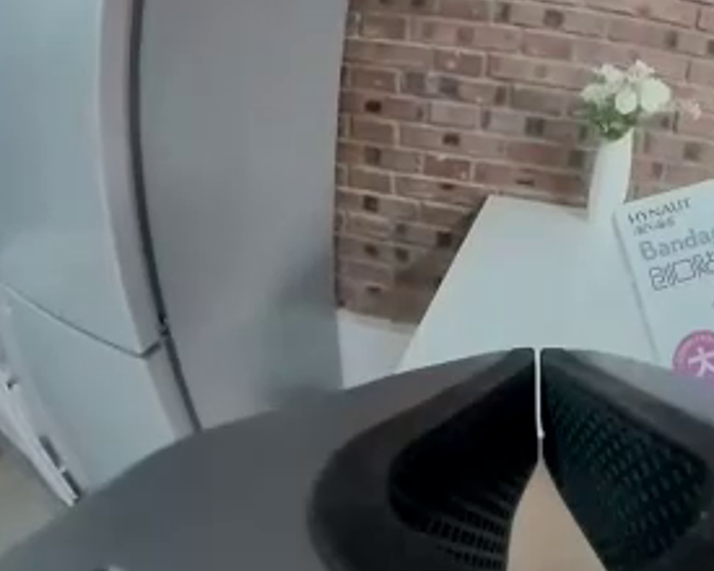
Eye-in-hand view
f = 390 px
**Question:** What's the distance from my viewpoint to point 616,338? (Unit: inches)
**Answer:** 16.2

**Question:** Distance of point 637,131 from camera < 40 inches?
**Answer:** yes

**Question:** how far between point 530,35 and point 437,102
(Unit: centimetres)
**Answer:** 25.4

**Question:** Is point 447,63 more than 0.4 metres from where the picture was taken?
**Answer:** yes

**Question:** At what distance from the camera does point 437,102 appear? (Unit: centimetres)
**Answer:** 78.4

